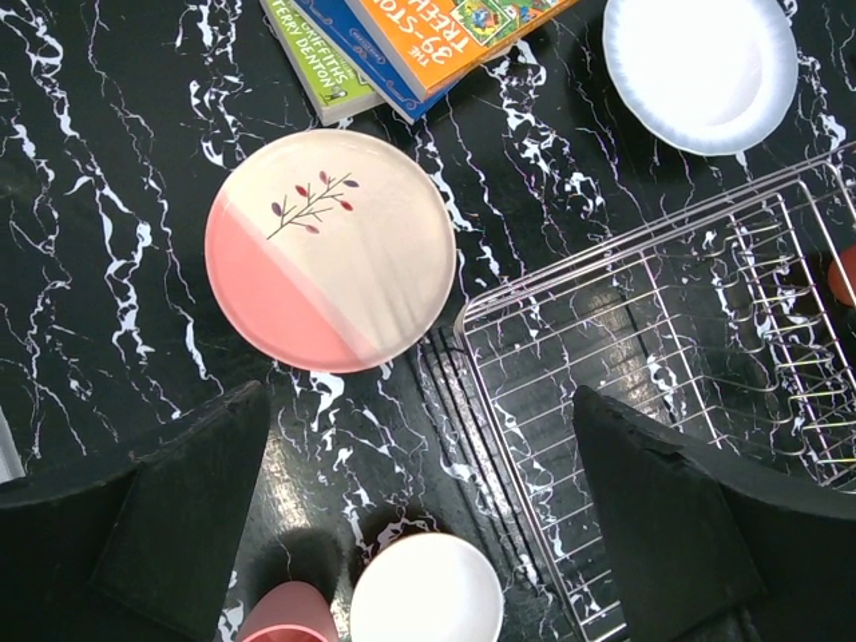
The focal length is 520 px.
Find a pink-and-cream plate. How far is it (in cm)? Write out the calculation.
Position in the image: (331, 237)
Opposite edges: (214, 290), (446, 212)
Span in pixels = √((446 - 214)² + (290 - 212)²) = 245 px
Physical span ≈ 20.7 cm
Depth = focal length × physical span / span in pixels = 520 × 20.7 / 245 = 43.9 cm
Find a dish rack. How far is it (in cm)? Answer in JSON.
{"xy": [700, 317], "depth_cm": 51.6}
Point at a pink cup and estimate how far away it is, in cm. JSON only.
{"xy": [292, 614], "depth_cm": 34.1}
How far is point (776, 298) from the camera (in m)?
0.534
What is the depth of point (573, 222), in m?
0.500
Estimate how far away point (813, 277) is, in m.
0.546
